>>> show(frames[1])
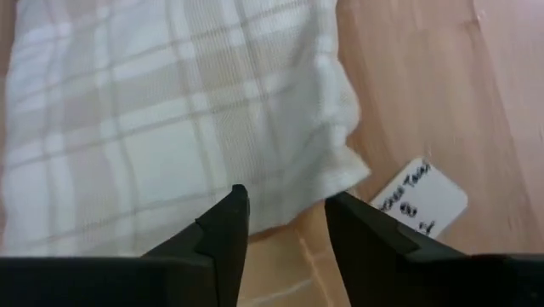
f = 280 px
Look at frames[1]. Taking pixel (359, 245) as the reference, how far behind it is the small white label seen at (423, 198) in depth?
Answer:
Approx. 7.4 cm
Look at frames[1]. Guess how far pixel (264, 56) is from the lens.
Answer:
Approx. 16.1 cm
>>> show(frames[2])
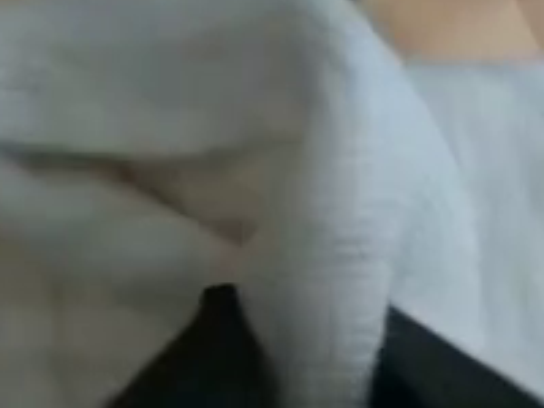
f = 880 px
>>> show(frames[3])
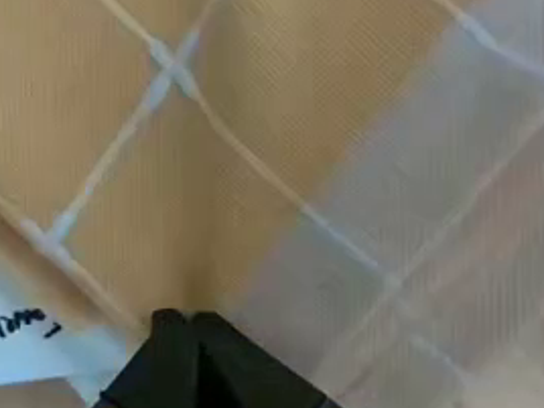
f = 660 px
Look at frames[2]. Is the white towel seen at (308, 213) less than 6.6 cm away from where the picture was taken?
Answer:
No
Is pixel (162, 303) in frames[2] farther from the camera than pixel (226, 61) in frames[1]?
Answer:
No
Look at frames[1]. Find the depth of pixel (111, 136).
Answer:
Approx. 17.3 cm
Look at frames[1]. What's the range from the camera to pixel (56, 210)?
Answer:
Approx. 17.0 cm
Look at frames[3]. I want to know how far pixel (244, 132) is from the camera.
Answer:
Approx. 12.1 cm
